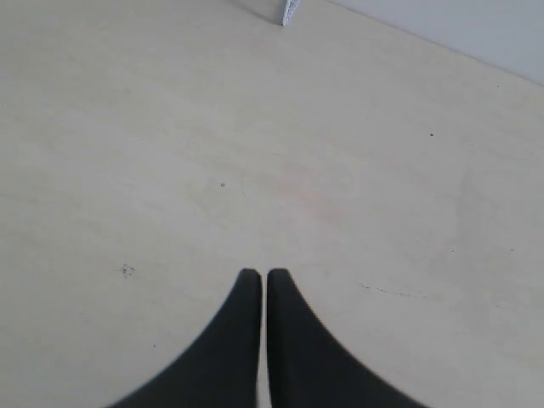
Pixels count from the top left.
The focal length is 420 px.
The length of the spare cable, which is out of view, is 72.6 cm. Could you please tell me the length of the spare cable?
The spare cable is 72.6 cm long.
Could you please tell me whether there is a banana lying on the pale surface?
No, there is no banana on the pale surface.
What distance separates the spot located at (x=291, y=13) from the camera? Roughly is fine.
0.58 m
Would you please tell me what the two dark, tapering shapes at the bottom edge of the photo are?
They are most likely the two fingers of the gripper.
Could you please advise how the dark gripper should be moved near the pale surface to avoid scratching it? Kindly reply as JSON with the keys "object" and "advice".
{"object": "dark gripper", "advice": "Lower it slowly and stop before the tips press or drag on the surface."}
